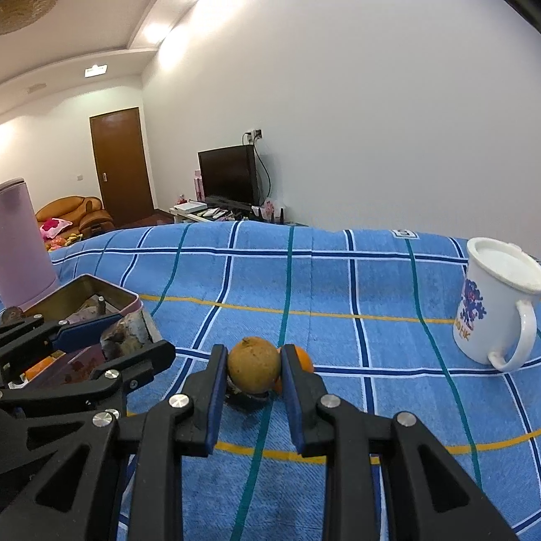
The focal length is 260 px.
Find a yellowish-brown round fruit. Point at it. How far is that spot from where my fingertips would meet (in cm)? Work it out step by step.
Where the fingertips would meet: at (253, 357), depth ~ 12.9 cm
Yellowish-brown round fruit: at (254, 361), depth ~ 10.5 cm
Forward = object depth - fingertip depth = 10.5 - 12.9 = -2.4 cm
Right of the fingertips ~ 0.0 cm
Down from the fingertips ~ -0.5 cm
Straight-line distance = sqrt(forward**2 + right**2 + down**2) = sqrt((-2.4)**2 + 0.0**2 + (-0.5)**2) = 2.5 cm
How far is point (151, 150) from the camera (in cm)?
355.8
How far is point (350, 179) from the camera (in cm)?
119.4
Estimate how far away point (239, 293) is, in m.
0.307
